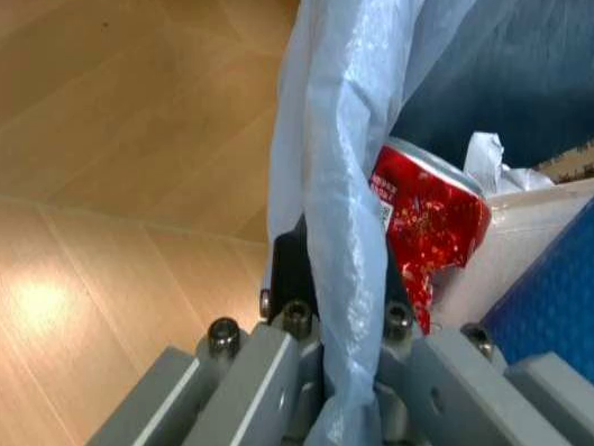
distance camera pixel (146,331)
approx. 755 mm
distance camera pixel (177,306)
approx. 786 mm
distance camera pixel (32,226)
approx. 723 mm
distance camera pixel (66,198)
approx. 753 mm
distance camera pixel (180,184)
approx. 836 mm
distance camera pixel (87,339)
approx. 716 mm
